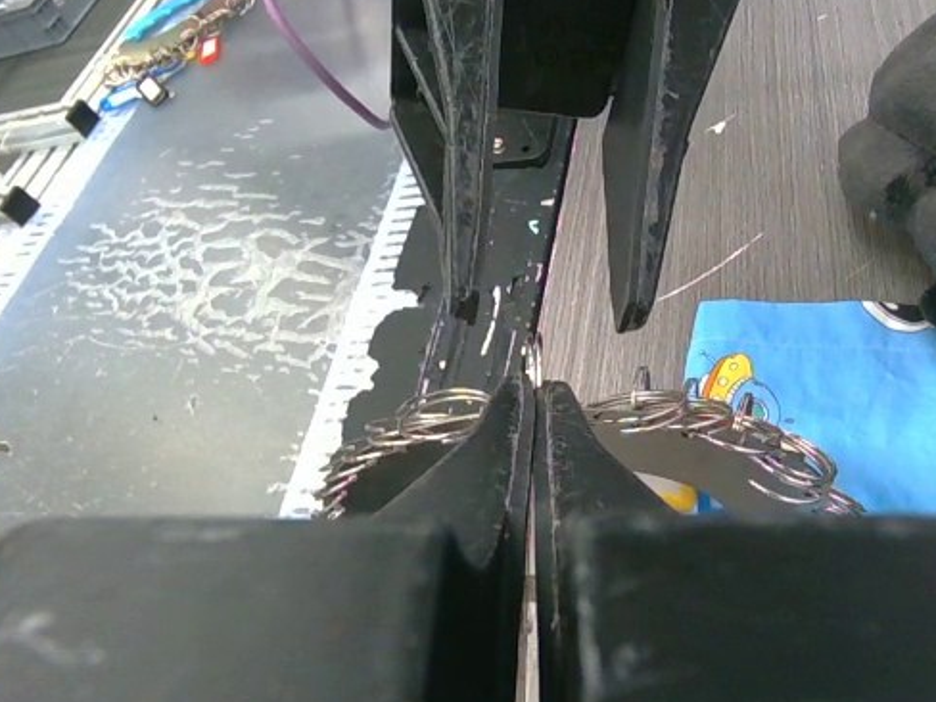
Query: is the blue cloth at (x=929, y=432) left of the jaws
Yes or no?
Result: no
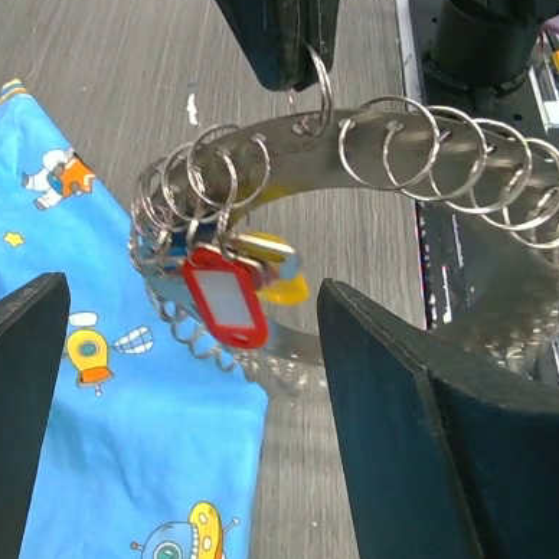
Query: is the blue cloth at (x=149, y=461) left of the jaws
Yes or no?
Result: yes
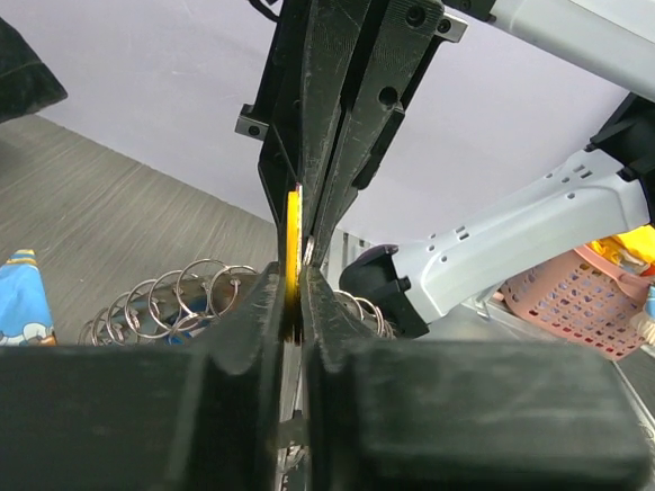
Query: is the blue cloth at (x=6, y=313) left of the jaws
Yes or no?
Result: yes
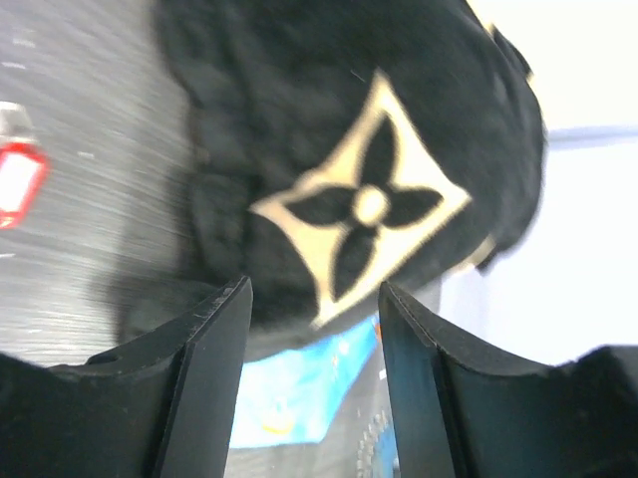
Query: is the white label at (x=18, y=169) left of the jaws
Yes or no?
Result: yes
